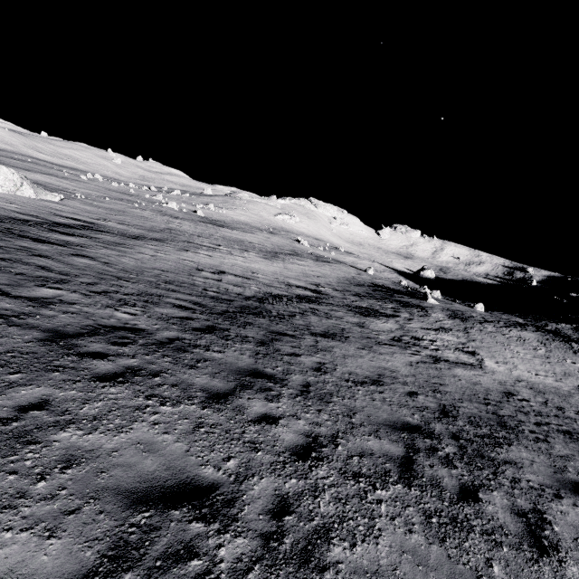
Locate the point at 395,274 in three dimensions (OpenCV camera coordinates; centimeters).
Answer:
(2518, -354, 6856)

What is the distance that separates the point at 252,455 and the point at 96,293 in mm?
8635

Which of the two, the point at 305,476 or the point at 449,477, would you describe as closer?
the point at 305,476

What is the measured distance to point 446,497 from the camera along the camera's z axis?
5.33 m

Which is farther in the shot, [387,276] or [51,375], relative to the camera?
[387,276]

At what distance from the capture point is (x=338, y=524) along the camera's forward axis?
4.13m

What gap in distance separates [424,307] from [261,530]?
92.7 feet

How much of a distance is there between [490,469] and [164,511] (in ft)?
23.1

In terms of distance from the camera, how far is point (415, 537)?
4.28 meters

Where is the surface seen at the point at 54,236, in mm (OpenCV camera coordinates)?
(-13355, -3011, 16469)

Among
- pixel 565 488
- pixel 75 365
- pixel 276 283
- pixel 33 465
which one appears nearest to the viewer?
pixel 33 465

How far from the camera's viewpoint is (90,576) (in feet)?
9.07

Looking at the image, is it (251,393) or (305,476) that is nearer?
(305,476)

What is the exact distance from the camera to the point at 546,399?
542 inches

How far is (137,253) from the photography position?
18.5 m

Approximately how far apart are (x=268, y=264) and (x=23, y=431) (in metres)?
26.4

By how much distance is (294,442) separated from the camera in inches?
219

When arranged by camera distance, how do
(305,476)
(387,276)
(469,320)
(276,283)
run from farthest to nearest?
1. (387,276)
2. (469,320)
3. (276,283)
4. (305,476)

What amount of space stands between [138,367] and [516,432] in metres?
11.1

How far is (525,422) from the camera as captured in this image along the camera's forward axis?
33.2 ft

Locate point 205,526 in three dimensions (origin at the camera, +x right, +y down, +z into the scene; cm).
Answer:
(-102, 290, 354)

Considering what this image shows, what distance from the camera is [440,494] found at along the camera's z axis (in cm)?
535

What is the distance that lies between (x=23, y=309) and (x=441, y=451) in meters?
11.1
